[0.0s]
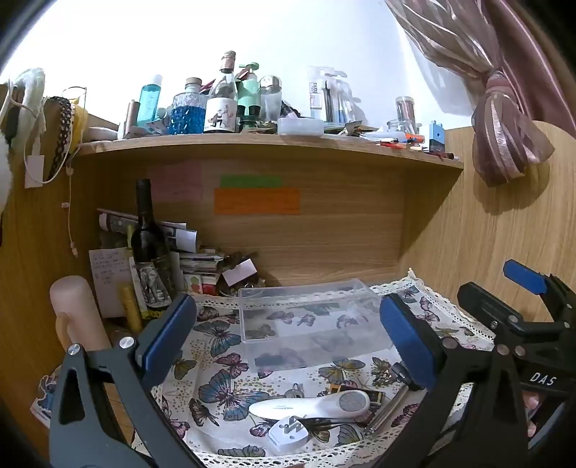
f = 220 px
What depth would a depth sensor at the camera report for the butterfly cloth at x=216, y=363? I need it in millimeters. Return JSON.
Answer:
{"answer_mm": 295}
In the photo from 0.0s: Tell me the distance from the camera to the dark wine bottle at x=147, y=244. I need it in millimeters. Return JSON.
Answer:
{"answer_mm": 310}
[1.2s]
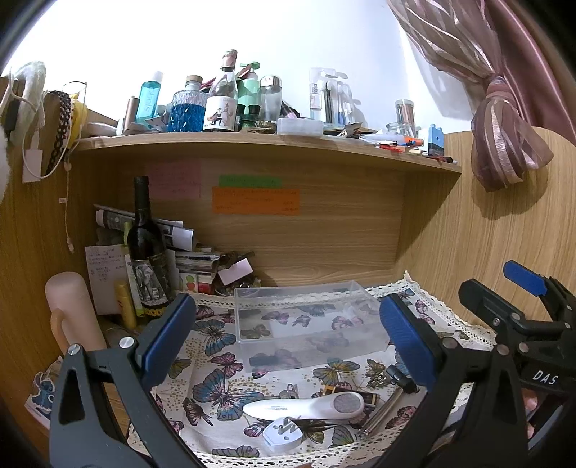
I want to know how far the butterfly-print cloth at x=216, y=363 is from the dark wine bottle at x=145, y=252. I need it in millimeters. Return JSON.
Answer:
{"answer_mm": 211}
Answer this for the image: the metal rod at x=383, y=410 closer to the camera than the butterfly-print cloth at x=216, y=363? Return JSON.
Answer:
{"answer": true}
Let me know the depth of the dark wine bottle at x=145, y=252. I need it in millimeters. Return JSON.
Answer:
{"answer_mm": 306}
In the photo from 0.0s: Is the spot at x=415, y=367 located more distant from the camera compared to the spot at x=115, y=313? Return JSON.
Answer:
{"answer": false}
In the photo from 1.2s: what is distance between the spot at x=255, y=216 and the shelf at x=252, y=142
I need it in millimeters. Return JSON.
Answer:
{"answer_mm": 259}
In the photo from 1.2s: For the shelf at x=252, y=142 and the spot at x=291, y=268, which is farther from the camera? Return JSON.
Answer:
{"answer": "spot at x=291, y=268"}
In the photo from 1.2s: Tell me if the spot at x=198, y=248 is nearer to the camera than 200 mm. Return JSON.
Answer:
{"answer": false}
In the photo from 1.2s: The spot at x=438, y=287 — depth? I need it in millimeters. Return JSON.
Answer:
{"answer_mm": 436}
